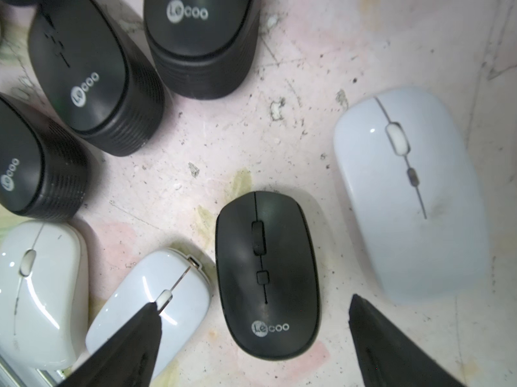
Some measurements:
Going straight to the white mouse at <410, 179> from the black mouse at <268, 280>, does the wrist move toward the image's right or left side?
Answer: right
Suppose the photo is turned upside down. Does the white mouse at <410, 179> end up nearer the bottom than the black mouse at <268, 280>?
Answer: yes
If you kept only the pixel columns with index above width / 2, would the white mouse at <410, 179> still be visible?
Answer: yes
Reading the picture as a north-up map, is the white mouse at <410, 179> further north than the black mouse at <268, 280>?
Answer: yes
